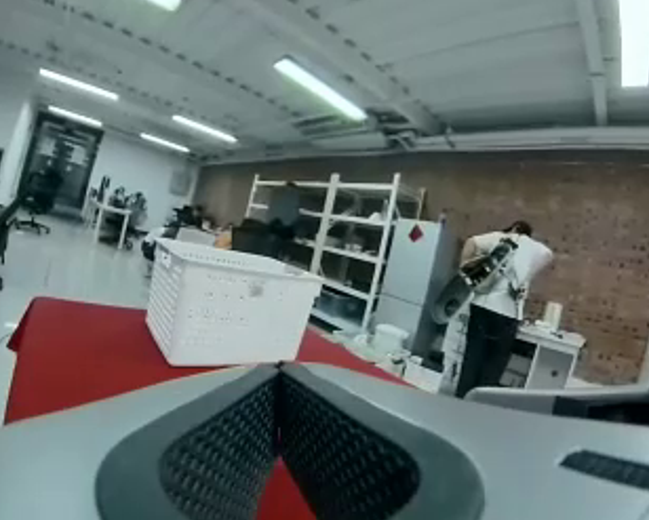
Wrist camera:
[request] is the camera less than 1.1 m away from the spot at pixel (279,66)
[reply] No
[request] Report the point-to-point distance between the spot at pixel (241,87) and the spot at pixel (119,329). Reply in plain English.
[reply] It comes to 4.2 m.
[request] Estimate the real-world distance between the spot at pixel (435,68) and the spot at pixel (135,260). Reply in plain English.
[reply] The distance is about 5.1 m.
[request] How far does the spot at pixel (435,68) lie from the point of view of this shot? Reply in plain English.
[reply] I'd say 2.7 m.
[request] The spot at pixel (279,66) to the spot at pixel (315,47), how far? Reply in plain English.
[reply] Somewhere around 0.4 m.
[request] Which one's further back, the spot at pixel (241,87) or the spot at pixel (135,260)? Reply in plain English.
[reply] It's the spot at pixel (135,260).
